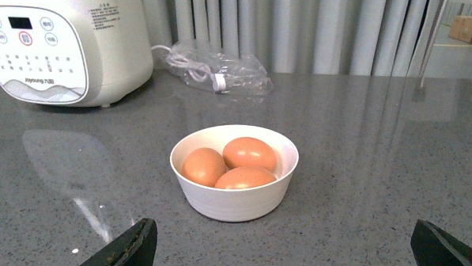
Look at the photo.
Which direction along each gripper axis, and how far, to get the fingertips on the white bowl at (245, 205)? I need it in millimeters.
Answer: left 15 mm, down 93 mm, forward 129 mm
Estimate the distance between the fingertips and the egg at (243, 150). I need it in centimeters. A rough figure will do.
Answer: 22 cm
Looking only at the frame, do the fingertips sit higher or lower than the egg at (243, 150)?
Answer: lower
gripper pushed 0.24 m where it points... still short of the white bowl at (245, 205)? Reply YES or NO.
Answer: NO
